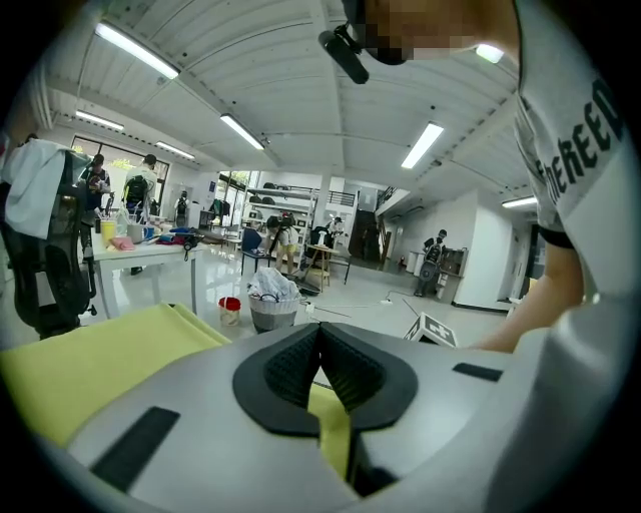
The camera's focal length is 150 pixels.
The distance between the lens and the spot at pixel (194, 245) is 67.6 cm.
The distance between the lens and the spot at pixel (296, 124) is 225.7 cm.
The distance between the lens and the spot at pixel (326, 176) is 381.9 cm.
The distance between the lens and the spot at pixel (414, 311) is 227.5 cm.
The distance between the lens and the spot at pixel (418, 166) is 273.8 cm.
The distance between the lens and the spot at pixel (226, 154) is 355.3 cm.
